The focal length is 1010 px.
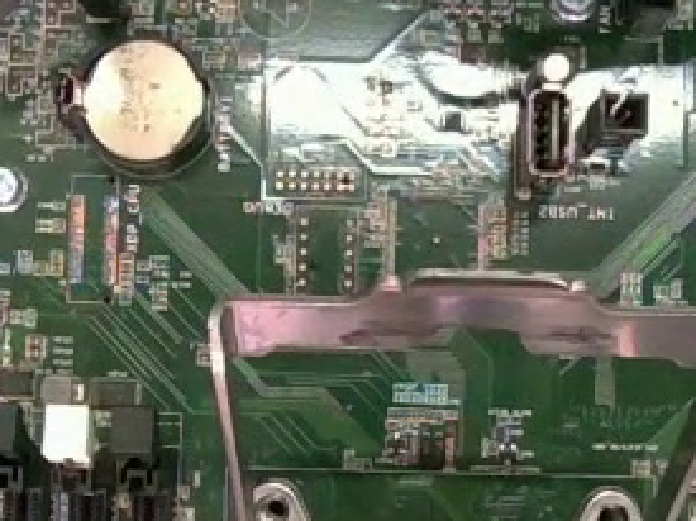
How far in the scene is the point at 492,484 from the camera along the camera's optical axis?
6.46 inches

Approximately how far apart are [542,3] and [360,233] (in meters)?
0.051

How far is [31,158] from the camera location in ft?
0.574

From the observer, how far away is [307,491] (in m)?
0.165

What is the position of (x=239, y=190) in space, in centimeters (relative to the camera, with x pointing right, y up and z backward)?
(-1.8, 1.1, -17.3)

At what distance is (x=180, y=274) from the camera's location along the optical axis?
0.171 metres

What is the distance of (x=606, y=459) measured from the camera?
0.164 m

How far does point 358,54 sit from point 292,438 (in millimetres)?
66

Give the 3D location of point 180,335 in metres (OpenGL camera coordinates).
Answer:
(-0.028, -0.013, -0.170)

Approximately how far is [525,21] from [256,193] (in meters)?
0.054

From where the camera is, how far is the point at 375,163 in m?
0.173

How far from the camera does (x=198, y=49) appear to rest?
177 mm

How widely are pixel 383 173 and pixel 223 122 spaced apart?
1.11 inches

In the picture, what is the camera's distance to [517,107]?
174mm

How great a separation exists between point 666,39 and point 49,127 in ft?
0.349

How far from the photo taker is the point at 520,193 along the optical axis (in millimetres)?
172

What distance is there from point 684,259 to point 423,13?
0.200 ft

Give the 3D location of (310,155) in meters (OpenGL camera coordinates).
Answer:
(-0.006, 0.017, -0.174)
